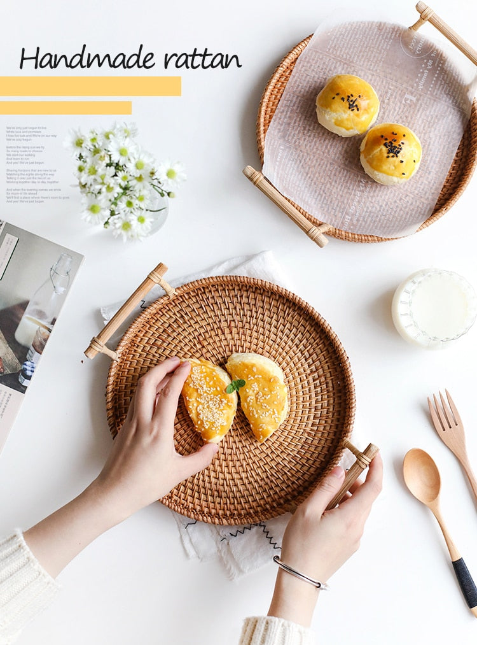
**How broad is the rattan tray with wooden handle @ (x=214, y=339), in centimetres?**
27.1 cm

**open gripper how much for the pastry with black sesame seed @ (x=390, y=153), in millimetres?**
68 mm

